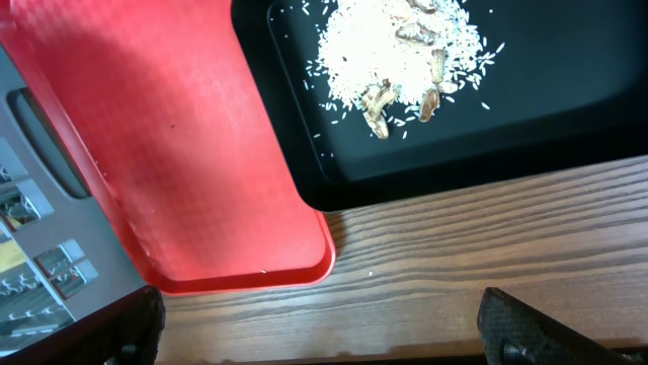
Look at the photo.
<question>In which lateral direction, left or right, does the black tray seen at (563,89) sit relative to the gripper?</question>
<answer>Right</answer>
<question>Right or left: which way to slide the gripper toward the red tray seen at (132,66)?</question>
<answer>Left</answer>
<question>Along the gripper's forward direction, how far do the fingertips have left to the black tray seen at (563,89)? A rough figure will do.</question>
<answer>16 centimeters</answer>
